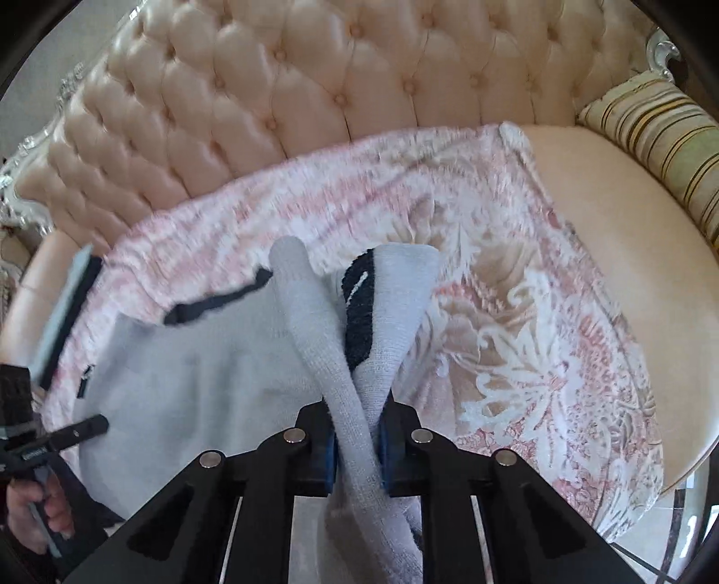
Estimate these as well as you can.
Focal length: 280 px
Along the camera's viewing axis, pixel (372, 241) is 9.6 in out.
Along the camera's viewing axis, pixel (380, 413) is 3.8 in out.
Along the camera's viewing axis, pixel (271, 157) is 19.2 in out.
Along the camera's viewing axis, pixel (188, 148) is 17.2 in out.
